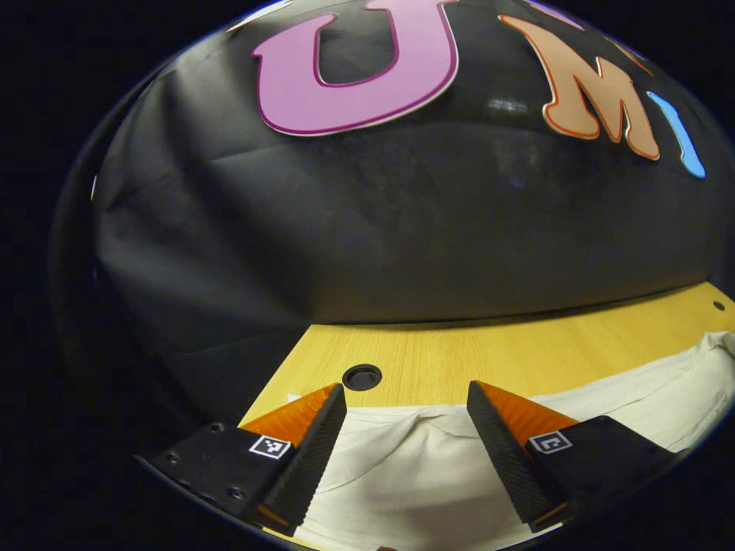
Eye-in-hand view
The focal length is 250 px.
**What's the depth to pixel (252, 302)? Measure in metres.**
0.407 metres.

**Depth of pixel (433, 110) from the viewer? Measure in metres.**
0.226 metres.

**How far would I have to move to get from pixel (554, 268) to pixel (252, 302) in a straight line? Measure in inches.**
20.1 inches.

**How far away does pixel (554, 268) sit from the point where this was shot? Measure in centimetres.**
29.3 centimetres.

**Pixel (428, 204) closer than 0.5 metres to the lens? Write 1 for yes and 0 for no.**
1

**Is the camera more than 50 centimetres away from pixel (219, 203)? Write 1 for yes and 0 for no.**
0

